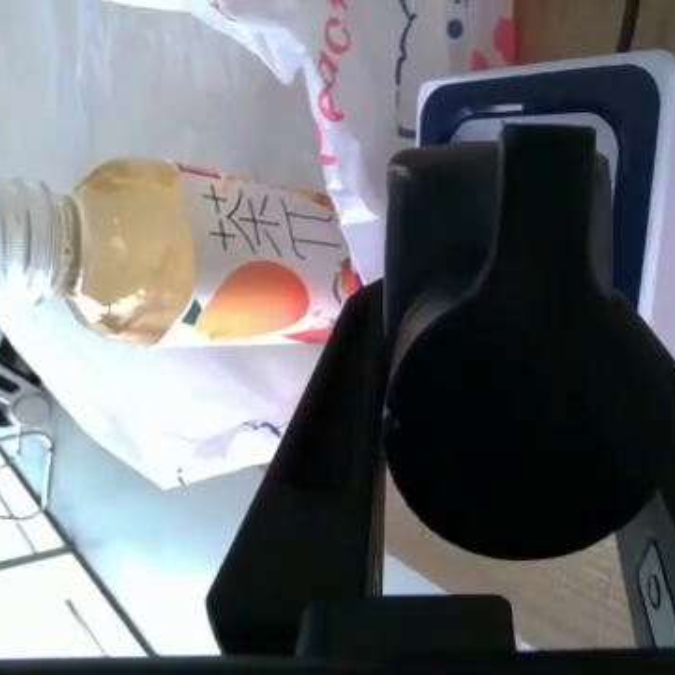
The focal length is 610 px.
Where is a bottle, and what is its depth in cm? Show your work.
Position in the image: (192, 255)
Edges: (156, 160), (156, 344)
Size in pixels = 344 - 160 = 184 px
Actual size ≈ 6.5 cm
Depth = focal length × actual size / size in pixels = 610 × 6.5 / 184 = 21.5 cm
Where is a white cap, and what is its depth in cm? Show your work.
Position in the image: (15, 231)
Edges: (13, 294), (17, 178)
Size in pixels = √((17 - 13)² + (294 - 178)²) = 116 px
Actual size ≈ 3.6 cm
Depth = focal length × actual size / size in pixels = 610 × 3.6 / 116 = 18.9 cm
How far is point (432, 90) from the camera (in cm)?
20.7
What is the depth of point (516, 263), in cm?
7.0
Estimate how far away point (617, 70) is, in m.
0.167
